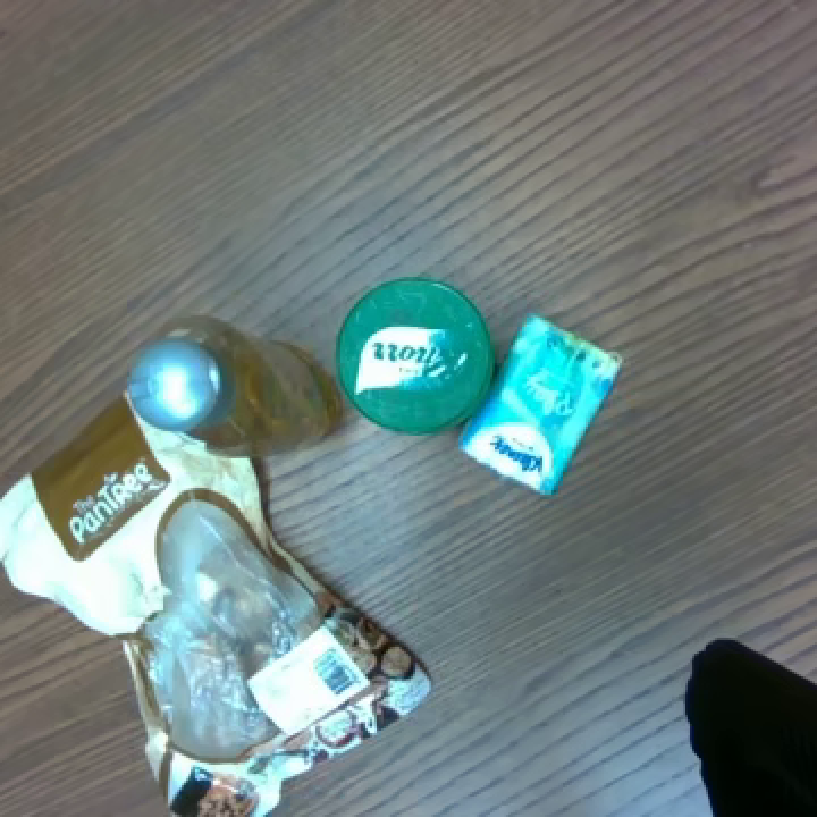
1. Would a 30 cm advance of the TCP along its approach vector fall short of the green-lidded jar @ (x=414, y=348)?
No
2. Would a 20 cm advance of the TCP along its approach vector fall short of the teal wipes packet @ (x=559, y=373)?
Yes
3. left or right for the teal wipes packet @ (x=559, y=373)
right
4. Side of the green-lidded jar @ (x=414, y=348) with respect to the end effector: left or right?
right
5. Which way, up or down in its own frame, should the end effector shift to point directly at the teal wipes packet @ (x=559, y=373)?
Down
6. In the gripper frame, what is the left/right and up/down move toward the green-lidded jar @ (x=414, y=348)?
2.9 cm to the right, 3.2 cm down
